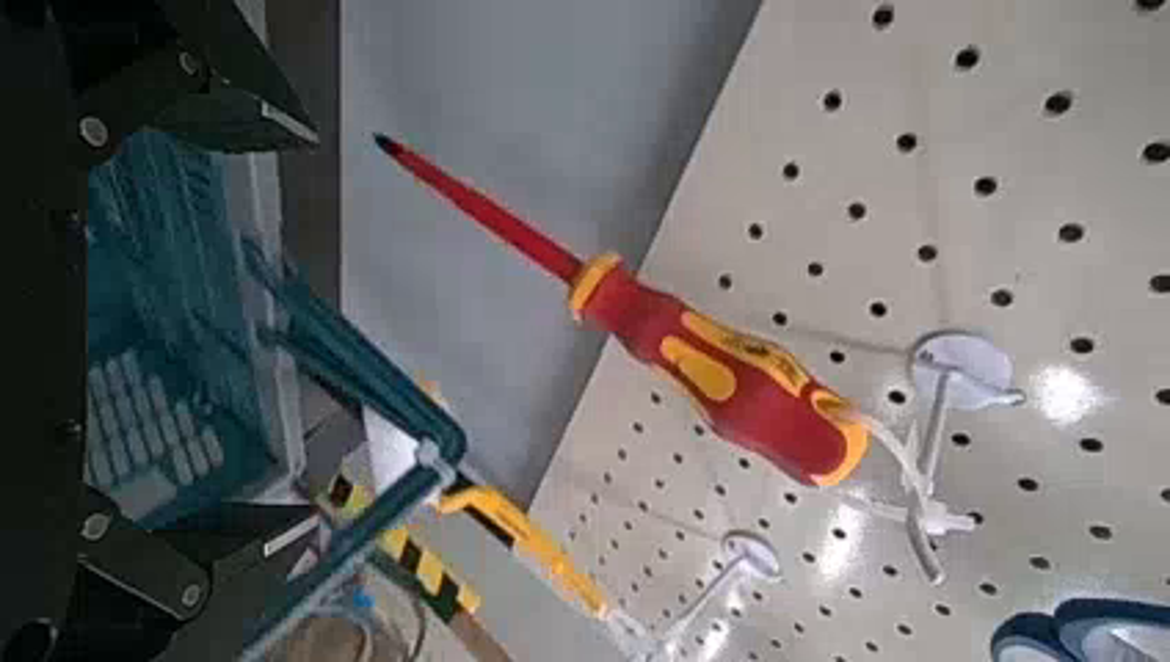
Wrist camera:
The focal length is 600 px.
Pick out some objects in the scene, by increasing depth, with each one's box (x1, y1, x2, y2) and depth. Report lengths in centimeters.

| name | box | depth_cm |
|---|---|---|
| red and yellow screwdriver | [375, 135, 869, 485] | 17.2 |
| white pegboard hook | [847, 331, 1024, 585] | 22.7 |
| yellow hand tool | [436, 485, 610, 621] | 32.2 |
| white pegboard hook | [635, 530, 781, 662] | 34.5 |

